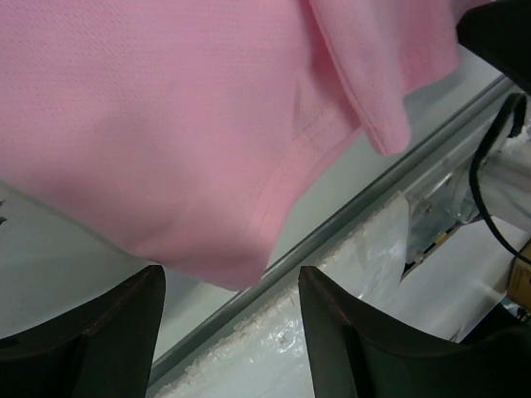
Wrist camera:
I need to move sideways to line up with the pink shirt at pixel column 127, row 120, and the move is 30 mm left.
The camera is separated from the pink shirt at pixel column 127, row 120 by 114 mm.
